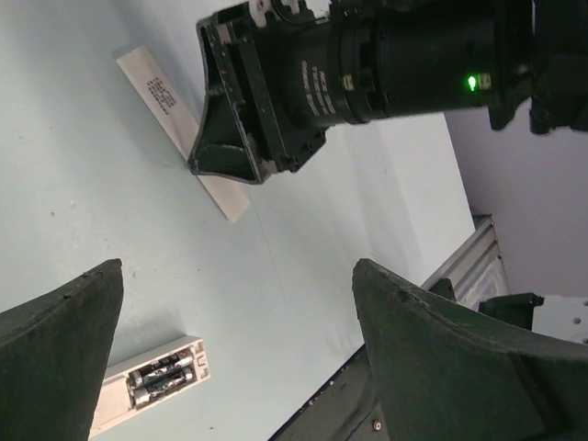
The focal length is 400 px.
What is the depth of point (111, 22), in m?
0.286
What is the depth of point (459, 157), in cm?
67.3
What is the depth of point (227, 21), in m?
0.205
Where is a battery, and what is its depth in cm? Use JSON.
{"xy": [178, 360], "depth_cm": 26.6}
